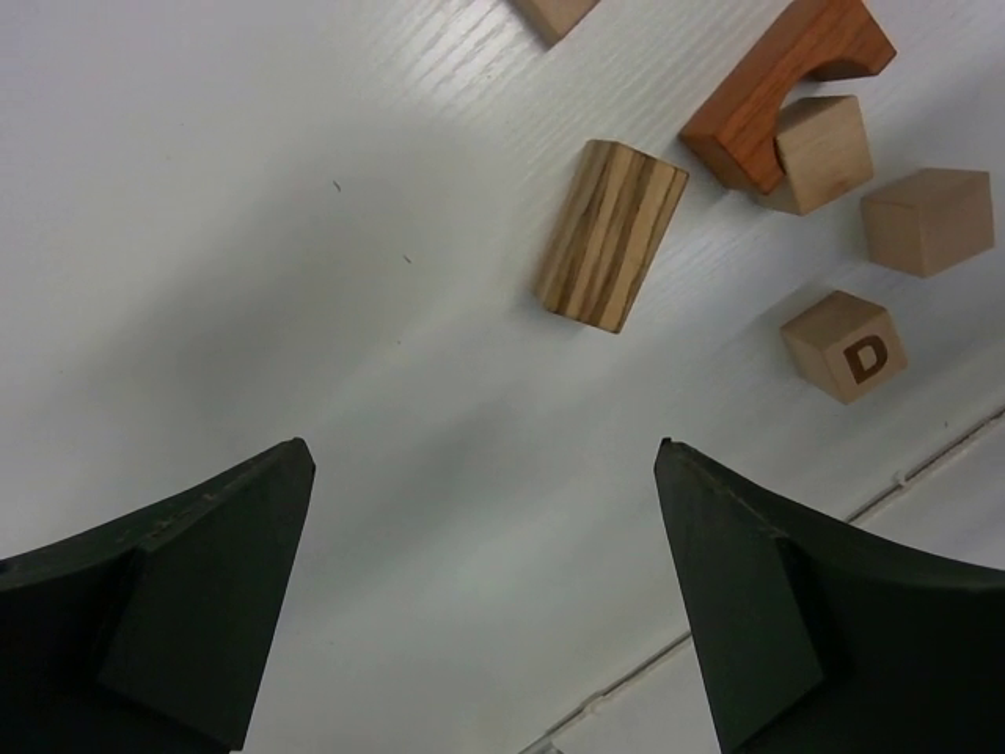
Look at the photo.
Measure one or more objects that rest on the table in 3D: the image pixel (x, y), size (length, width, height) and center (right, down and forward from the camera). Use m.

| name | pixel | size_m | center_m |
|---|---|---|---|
| wooden cube | [622, 201] | [0.058, 0.032, 0.029] | [0.035, -0.051, 0.220] |
| wooden cube | [925, 223] | [0.032, 0.032, 0.030] | [0.161, -0.061, 0.234] |
| wooden cube | [847, 346] | [0.034, 0.032, 0.029] | [0.137, -0.013, 0.250] |

